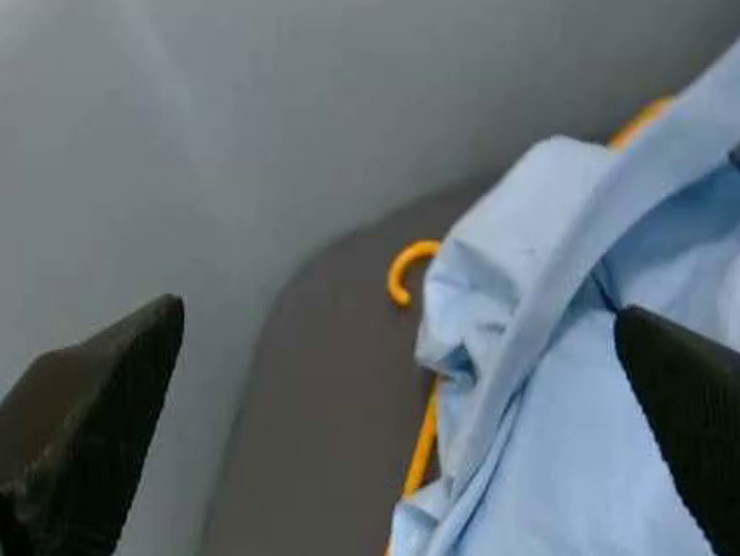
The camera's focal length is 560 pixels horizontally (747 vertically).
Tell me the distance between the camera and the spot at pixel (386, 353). About 0.516 metres.
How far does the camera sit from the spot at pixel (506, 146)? About 0.575 metres.
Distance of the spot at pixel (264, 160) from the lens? About 0.616 metres.
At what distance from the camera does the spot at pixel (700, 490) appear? About 0.099 metres.
